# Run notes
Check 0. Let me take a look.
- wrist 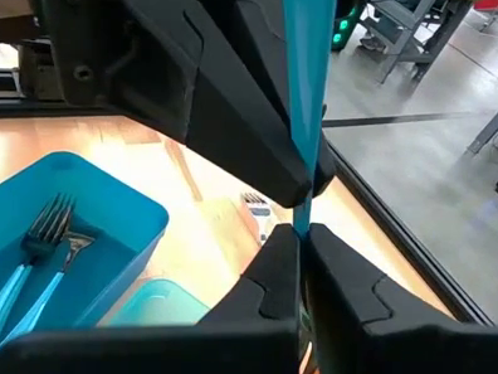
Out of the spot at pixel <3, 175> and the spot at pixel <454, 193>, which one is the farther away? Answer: spot at pixel <454, 193>
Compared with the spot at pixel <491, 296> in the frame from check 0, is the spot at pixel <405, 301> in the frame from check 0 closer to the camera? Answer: Yes.
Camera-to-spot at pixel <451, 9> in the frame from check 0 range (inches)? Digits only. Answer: 146.6
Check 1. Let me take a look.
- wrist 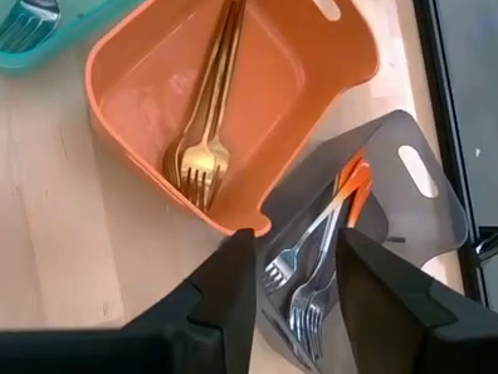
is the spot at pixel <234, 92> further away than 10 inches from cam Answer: Yes.
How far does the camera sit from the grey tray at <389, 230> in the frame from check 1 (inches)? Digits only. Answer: 16.2
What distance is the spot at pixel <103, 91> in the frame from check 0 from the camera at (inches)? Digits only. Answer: 4.8
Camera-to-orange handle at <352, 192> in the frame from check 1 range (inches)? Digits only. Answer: 14.8
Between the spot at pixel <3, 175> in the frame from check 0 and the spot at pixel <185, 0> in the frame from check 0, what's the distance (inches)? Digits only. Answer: 16.0
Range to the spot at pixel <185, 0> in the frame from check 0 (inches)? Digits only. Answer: 3.9
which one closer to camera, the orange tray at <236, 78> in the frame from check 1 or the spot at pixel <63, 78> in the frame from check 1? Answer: spot at pixel <63, 78> in the frame from check 1
